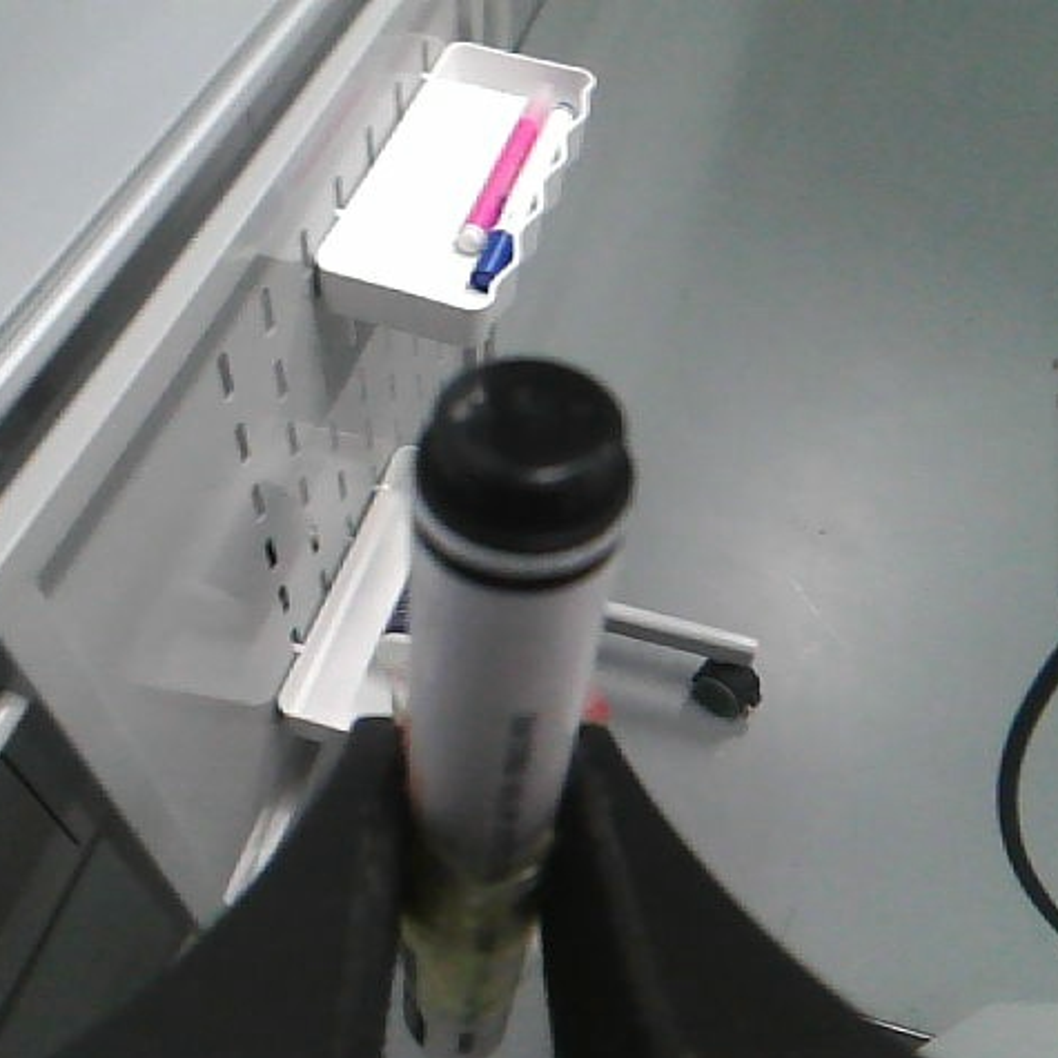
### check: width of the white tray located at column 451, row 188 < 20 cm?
yes

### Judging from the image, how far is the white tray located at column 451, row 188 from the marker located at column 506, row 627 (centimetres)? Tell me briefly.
About 51.5 cm.

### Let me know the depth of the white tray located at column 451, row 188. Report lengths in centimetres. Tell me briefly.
Looks like 56.3 cm.

